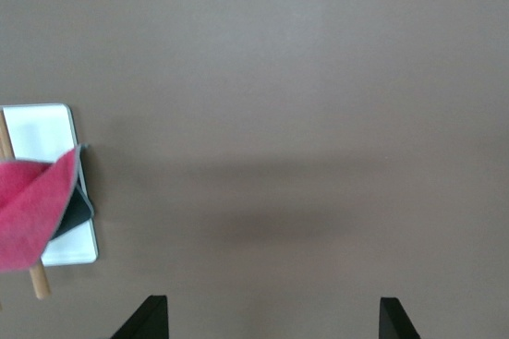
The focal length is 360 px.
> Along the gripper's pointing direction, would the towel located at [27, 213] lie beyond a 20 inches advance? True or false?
false
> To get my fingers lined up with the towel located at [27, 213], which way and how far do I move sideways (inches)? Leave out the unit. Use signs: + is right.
-12.5
